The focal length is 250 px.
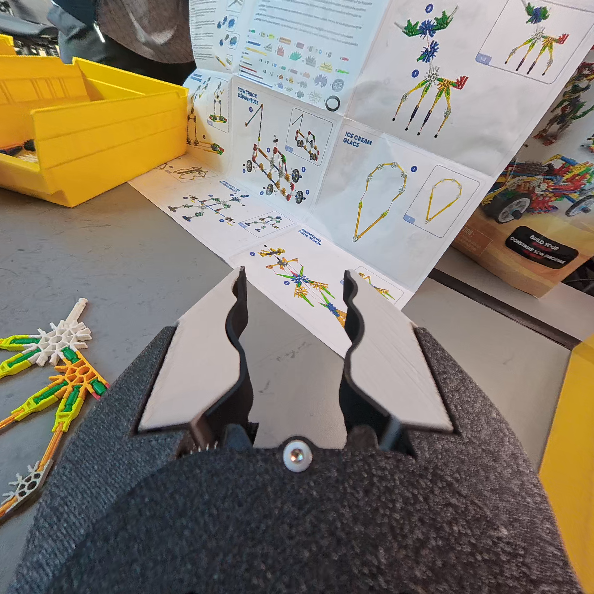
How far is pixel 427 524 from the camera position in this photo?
1.69 inches

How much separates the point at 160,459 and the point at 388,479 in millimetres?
48

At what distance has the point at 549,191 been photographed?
30.1 cm

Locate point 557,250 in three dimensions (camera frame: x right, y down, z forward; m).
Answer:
(0.326, -0.058, 0.312)

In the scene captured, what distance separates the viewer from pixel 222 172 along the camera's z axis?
17.90 inches

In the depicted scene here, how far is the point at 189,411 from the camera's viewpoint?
0.210ft

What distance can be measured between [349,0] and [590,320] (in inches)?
19.60

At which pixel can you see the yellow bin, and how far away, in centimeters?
(96, 135), 29.5 centimeters

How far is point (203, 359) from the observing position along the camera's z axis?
7.9cm

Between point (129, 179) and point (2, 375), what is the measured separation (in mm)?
316

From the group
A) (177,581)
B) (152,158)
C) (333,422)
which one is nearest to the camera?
(177,581)

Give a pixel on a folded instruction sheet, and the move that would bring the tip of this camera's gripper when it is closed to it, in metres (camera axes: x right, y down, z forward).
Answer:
(353,144), offset (0.072, -0.177, 0.162)

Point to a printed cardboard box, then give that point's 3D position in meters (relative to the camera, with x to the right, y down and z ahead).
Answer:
[530,225], at (0.302, -0.093, 0.323)

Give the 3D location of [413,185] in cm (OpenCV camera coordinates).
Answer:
(13.7, -13.1, 29.3)

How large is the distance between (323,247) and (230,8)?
34.9 centimetres

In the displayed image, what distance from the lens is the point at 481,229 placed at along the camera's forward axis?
1.223ft

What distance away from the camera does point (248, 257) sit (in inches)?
11.89

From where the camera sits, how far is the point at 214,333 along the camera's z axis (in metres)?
0.090

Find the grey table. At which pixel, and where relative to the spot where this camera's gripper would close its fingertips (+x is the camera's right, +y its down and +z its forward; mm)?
(112,257), offset (-194, -27, 109)

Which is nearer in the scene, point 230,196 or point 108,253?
point 108,253

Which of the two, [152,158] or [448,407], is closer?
[448,407]
